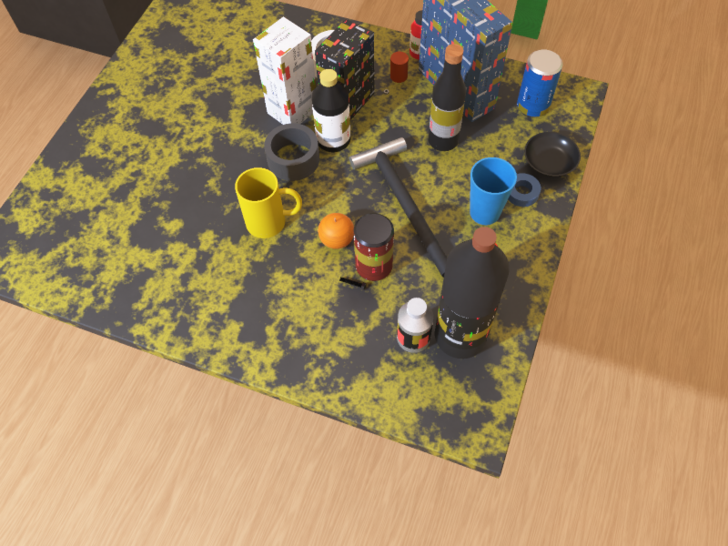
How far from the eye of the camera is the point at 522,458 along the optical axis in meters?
1.959

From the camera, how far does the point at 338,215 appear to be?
126.2cm

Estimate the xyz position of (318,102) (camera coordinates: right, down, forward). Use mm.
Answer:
(-83, -308, 1297)

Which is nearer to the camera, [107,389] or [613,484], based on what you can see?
[613,484]

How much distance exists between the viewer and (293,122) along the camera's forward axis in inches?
55.66

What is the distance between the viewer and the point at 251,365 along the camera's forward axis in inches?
46.78

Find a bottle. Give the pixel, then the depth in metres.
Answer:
[414, 326], 1.119 metres

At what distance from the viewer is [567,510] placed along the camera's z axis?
1.890 meters

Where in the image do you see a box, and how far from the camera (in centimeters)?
[349,62], 130.9 centimeters

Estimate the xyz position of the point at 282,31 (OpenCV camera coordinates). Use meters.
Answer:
(-0.146, -0.433, 1.289)

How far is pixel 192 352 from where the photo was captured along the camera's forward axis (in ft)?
3.940

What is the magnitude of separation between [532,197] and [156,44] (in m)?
0.870

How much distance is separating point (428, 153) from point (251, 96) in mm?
386

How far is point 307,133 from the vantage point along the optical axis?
4.474 feet

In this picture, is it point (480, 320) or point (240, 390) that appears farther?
point (240, 390)

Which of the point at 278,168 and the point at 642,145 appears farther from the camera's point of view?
the point at 642,145

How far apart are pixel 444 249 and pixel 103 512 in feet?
4.071

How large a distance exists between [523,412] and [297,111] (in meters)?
1.105

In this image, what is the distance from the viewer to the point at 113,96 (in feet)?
4.861
